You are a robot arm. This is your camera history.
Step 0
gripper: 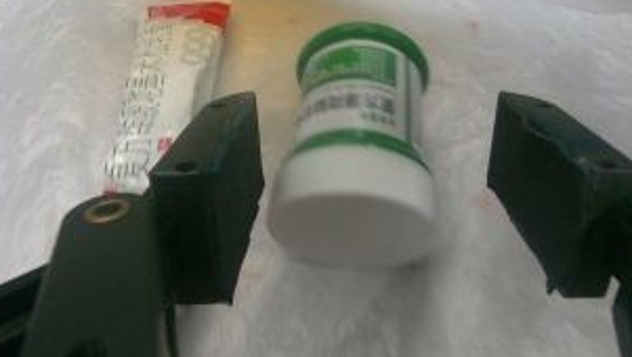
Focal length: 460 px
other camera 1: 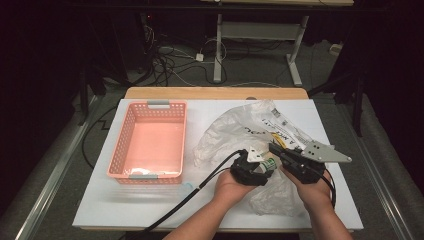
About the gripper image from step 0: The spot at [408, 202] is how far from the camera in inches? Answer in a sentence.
The camera is 3.8 in from the spot at [408, 202].
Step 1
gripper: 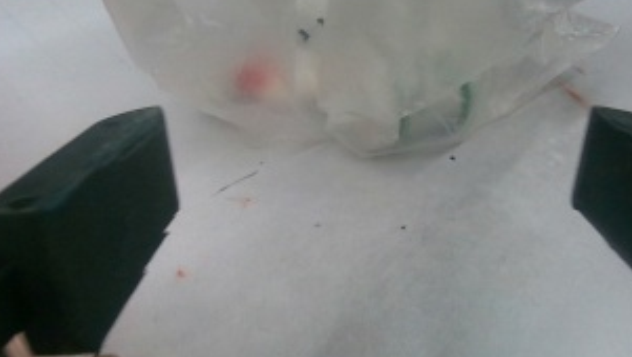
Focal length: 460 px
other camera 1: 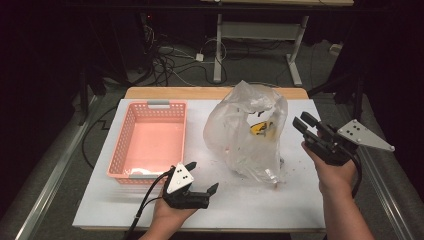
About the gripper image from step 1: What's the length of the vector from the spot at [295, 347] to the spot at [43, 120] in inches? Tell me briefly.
Approximately 7.5 in.
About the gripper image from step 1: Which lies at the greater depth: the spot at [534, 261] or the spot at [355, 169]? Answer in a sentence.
The spot at [355, 169] is further away.
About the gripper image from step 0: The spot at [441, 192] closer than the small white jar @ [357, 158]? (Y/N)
N
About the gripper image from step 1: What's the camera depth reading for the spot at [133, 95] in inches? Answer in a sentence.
The spot at [133, 95] sits about 10.5 in away.
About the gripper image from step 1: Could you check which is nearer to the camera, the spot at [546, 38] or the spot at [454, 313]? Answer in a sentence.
The nearer one is the spot at [454, 313].
